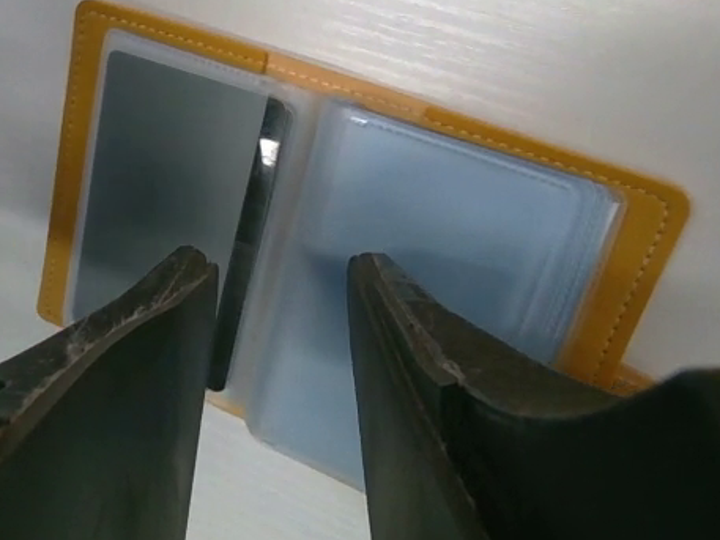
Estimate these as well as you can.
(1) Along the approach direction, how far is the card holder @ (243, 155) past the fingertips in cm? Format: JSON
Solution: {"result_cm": 3.9}
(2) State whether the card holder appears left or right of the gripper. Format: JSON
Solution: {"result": "left"}
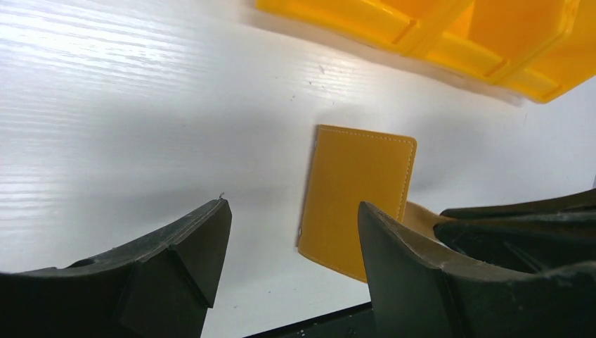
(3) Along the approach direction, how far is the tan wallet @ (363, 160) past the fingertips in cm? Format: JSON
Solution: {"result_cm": 6.2}
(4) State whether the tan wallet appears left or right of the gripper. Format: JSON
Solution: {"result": "right"}
